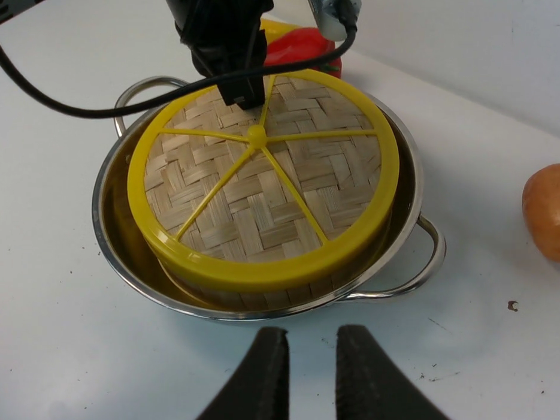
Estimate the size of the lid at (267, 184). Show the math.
True size ≈ 21.9 cm
Edges: (132, 211), (398, 158)
Apparent size = sqrt((398 - 132)^2 + (211 - 158)^2) = 271 px
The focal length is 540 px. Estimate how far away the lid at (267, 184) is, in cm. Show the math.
Depth = focal length * true size / apparent size = 540 * 21.9 / 271 = 43.6 cm
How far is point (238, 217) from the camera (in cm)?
42.1
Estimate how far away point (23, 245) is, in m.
0.54
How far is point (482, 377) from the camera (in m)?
0.42
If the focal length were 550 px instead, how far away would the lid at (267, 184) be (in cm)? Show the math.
Depth = focal length * true size / apparent size = 550 * 21.9 / 271 = 44.4 cm
